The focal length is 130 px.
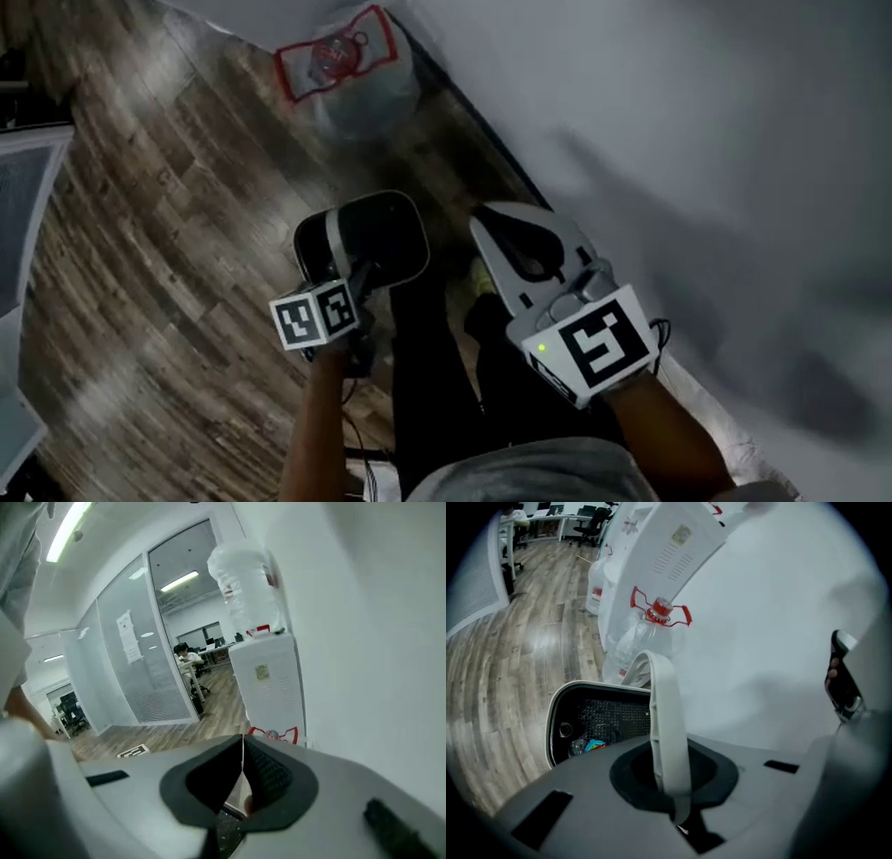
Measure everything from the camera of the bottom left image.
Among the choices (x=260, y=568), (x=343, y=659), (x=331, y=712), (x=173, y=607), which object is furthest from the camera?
(x=173, y=607)

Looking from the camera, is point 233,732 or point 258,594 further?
point 233,732

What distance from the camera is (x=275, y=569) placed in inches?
15.68

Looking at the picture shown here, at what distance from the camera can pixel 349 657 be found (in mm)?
153

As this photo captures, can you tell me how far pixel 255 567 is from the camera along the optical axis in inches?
16.35

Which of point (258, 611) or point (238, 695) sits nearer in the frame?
point (258, 611)

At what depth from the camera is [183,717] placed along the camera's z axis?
180.9 centimetres

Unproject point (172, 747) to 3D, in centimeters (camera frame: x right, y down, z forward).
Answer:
(-58.7, 75.4, 137.7)

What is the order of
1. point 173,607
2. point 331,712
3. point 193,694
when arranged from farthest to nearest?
point 173,607
point 193,694
point 331,712

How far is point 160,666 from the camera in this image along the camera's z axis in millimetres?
1600

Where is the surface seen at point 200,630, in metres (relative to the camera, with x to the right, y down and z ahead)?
(-0.849, -1.747, 4.429)

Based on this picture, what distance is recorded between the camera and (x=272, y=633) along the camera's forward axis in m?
0.49

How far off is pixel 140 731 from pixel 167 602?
4250 millimetres

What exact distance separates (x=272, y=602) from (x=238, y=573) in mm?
189

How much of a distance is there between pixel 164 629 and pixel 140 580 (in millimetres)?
738

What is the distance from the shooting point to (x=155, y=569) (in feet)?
7.51

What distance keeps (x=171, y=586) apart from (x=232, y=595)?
364.9 cm

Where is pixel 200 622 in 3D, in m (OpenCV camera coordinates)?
(-0.812, -2.009, 4.281)

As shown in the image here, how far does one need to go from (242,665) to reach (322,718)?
36.1cm

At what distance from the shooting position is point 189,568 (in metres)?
2.61

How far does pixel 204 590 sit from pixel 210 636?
1.60m

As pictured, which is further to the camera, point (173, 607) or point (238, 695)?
point (173, 607)

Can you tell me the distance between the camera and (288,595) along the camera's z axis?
0.38 m
